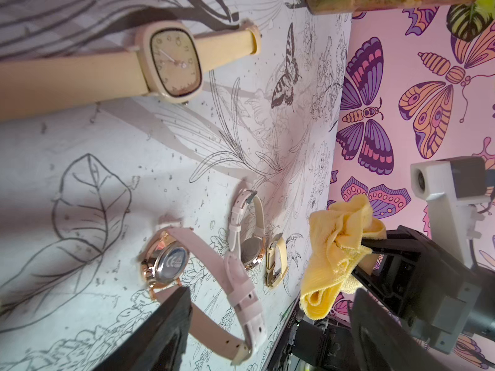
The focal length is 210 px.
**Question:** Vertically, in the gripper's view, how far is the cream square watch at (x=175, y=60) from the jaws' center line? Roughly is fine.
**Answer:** Moving 92 mm up aligns it.

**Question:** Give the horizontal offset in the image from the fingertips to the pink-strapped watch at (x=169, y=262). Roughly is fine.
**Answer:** It comes to 62 mm left.

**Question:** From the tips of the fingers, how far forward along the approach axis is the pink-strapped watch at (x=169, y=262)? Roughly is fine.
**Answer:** Estimated 28 mm.

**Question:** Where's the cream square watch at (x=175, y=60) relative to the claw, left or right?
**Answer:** Left, no doubt.

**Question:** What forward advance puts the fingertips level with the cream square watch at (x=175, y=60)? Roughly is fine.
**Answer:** Roughly 58 mm.

